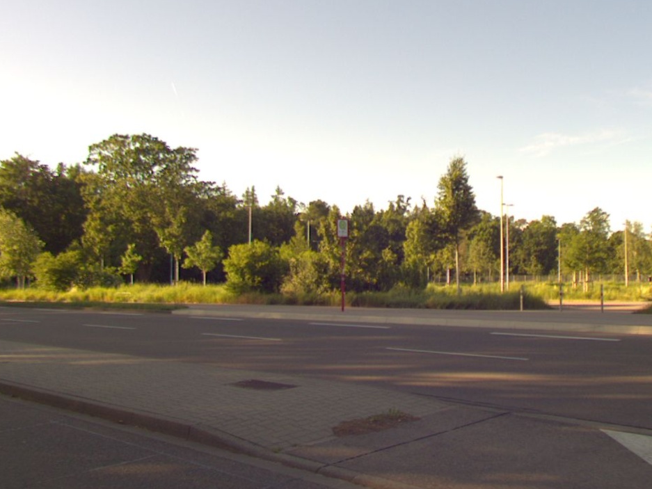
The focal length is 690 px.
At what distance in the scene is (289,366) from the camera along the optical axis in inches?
435

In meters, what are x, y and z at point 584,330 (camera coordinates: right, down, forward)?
(5.97, 1.92, 15.59)

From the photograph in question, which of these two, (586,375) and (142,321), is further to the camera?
(142,321)

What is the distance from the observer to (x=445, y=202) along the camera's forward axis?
1122 inches

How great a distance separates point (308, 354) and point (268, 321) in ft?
30.2

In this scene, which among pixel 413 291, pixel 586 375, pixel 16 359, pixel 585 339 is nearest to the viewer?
pixel 586 375

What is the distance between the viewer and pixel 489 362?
1078cm

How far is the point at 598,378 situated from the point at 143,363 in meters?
6.74

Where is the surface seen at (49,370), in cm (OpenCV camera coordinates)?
(-402, 179, 1046)

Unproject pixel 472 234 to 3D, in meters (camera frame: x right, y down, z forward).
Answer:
(6.40, -0.44, 29.81)

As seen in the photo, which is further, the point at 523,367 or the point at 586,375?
the point at 523,367

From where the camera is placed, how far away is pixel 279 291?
35.2m

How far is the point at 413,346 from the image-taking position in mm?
13328

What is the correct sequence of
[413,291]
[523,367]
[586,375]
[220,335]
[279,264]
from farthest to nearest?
1. [279,264]
2. [413,291]
3. [220,335]
4. [523,367]
5. [586,375]

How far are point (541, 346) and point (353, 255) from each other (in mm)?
21282

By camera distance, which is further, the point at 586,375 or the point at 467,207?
the point at 467,207

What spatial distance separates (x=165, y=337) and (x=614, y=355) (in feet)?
34.4

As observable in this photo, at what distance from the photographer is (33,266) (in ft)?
161

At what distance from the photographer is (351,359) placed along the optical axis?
11.8 metres

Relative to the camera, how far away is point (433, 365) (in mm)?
10658

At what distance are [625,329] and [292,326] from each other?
8.86 metres

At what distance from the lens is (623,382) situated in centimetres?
855

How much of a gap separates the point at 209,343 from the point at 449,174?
664 inches
